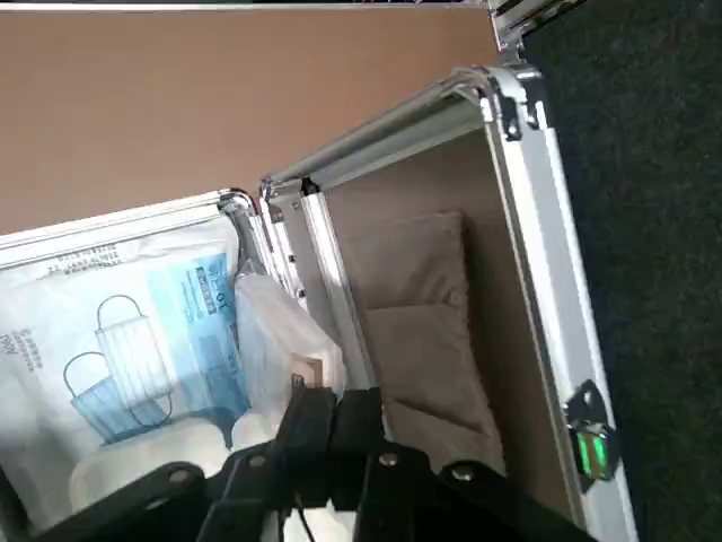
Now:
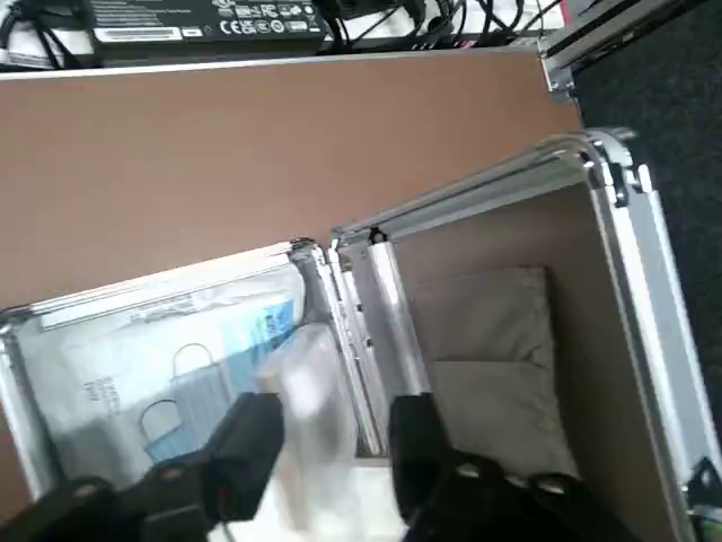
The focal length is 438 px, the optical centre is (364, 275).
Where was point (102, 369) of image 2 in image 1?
[17, 322]
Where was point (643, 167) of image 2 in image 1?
[539, 104]
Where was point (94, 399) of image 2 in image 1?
[10, 352]
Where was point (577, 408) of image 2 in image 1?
[487, 345]
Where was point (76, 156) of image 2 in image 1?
out of view
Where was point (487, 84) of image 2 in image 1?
[436, 41]
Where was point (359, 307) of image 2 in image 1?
[291, 258]
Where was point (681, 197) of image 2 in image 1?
[621, 160]
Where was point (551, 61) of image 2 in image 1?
[501, 20]
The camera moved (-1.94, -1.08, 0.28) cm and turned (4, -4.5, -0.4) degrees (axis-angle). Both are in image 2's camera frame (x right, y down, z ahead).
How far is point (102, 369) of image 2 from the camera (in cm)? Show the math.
In image 1: (17, 322)
Lens distortion: small
With the camera's turn undone = (17, 322) rotated by (-4, 4.5, 0.4) degrees = (67, 347)
Parallax in x = 67 - 102 = -35 px
Pixels from centre = 67 - 364 = -297 px
Depth = (focal length * move right - pixels from centre * move ahead) / parallax = (438 * (-1.94) - (-297) * 0.28) / (-35) = (-849.72 - (-83.16)) / (-35) = -766.56 / (-35) = 21.9 cm
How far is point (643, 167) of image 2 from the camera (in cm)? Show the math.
In image 1: (539, 104)
Lens distortion: small
With the camera's turn undone = (539, 104) rotated by (-4, 4.5, 0.4) degrees = (576, 134)
Parallax in x = 576 - 643 = -67 px
Pixels from centre = 576 - 364 = 212 px
Depth = (focal length * move right - pixels from centre * move ahead) / parallax = (438 * (-1.94) - 212 * 0.28) / (-67) = (-849.72 - 59.36) / (-67) = -909.08 / (-67) = 13.6 cm
